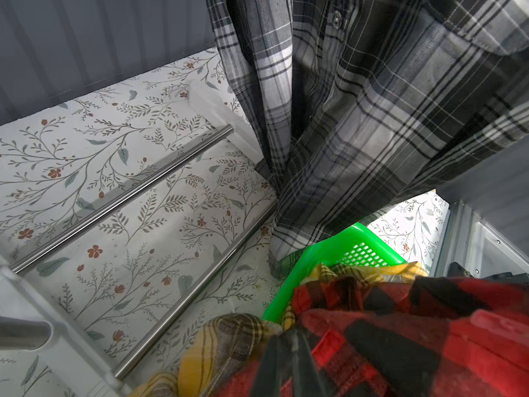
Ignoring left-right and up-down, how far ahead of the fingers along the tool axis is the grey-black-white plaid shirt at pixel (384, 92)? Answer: Approximately 14.4cm.
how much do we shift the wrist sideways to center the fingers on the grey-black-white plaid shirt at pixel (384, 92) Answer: Something like 7.9cm to the right.
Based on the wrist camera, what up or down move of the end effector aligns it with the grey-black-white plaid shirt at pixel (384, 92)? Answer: Go 8.2cm up.
